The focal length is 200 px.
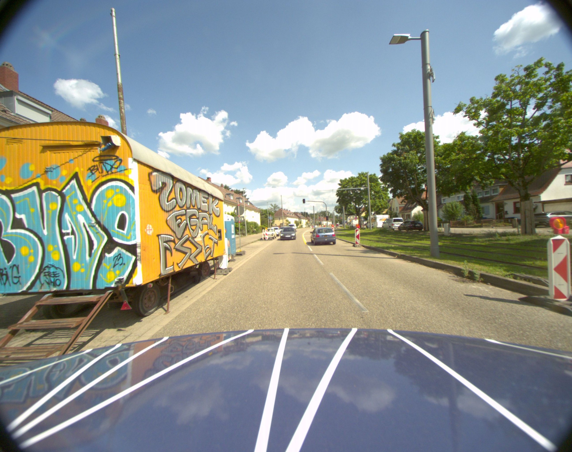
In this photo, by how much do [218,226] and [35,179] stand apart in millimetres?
3916

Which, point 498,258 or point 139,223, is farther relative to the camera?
point 498,258

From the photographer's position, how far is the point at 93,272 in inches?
108

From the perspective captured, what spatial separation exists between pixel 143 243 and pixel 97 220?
2.03ft

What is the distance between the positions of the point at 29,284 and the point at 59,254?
1.66 ft

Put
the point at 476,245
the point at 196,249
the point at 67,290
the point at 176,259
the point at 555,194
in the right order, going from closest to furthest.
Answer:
the point at 67,290 → the point at 176,259 → the point at 196,249 → the point at 476,245 → the point at 555,194

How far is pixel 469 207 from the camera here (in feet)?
96.6

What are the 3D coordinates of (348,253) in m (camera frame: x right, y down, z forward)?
(3.56, 1.49, 11.71)

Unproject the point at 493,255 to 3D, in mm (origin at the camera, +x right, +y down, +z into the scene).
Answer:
(9111, 1193, 8882)

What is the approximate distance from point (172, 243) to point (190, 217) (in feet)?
3.14

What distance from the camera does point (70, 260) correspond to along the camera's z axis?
2.78 m

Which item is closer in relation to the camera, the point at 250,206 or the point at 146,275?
the point at 146,275

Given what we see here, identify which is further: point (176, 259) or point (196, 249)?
point (196, 249)

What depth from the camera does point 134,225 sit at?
115 inches

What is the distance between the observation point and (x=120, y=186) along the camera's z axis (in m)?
2.80

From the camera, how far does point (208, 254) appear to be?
216 inches

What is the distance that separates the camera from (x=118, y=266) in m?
2.76

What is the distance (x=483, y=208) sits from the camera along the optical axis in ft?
100

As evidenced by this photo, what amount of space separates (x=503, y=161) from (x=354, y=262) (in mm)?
15922

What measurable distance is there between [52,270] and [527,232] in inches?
827

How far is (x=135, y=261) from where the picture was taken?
2.91 metres

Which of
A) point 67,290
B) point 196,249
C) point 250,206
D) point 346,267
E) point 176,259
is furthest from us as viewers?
point 250,206

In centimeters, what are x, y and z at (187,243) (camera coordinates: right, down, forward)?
(-216, 34, 437)
